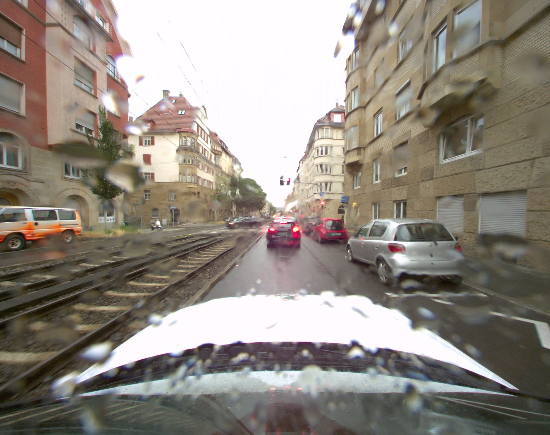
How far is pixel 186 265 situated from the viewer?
707 centimetres

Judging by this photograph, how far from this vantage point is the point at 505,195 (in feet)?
20.7

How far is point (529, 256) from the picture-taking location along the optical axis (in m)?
5.62

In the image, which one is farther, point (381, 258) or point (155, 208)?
point (155, 208)

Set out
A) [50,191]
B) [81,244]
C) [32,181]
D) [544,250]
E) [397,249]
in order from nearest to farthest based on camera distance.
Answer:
[397,249], [544,250], [81,244], [32,181], [50,191]

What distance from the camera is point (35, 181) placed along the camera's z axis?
44.5 ft

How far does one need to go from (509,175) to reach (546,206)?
4.11 feet

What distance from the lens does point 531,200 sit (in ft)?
18.2

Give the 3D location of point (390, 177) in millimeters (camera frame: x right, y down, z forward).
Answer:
(6899, -2398, 12720)

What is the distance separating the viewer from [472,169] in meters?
7.24

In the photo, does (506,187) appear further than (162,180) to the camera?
No

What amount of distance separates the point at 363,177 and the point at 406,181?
5.96 metres

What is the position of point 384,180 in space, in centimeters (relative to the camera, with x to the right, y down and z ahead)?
(690, -234, 1340)

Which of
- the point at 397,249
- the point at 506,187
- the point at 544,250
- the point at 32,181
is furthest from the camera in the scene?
the point at 32,181

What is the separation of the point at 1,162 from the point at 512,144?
2425cm

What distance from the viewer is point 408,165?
10945mm

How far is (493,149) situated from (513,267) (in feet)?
12.0

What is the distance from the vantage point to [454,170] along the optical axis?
8.03 m

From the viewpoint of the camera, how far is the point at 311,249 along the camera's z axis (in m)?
9.77

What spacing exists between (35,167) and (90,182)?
10.4 feet

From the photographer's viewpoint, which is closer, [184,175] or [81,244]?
[81,244]

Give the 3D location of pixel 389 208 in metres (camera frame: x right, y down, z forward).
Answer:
(6.88, -0.45, 12.78)

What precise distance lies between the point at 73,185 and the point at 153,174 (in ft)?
74.8
